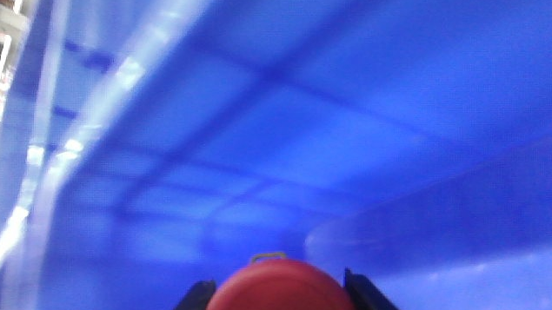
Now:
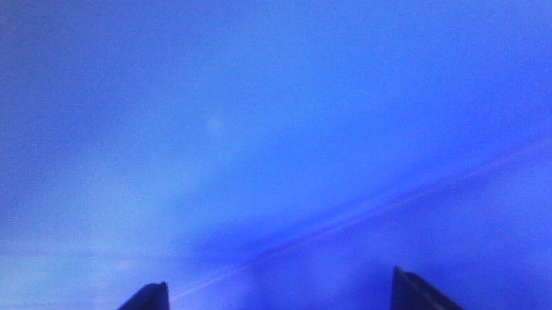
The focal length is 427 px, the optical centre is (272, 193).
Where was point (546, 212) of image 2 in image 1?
out of view
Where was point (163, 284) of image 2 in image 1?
on the gripper
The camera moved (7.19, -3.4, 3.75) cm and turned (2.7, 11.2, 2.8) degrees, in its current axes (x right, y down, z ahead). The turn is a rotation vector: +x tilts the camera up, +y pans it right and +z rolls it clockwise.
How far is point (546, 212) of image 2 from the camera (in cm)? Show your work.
Same point in image 1: out of view, so can't triangulate
Depth by eye ≈ 10.7 cm
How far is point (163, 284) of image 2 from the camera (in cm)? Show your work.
Same point in image 1: it moves with the camera, so can't triangulate
Depth by eye ≈ 11.2 cm
